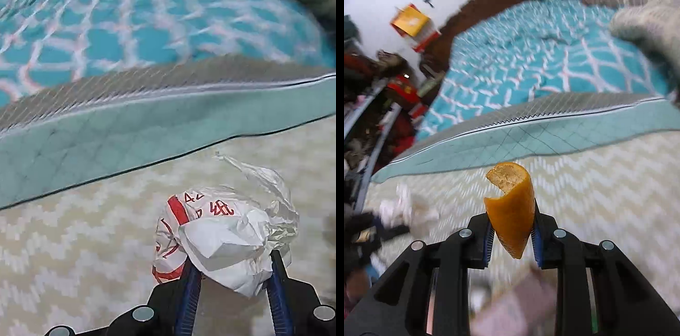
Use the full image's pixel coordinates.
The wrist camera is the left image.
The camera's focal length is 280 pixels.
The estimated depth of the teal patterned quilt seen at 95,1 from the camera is 57.0 cm.
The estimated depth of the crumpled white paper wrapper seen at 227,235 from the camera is 11.1 cm.
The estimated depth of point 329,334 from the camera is 5.8 cm.
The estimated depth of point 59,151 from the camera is 28.3 cm.
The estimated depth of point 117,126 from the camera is 30.6 cm.
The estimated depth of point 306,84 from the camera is 40.0 cm.
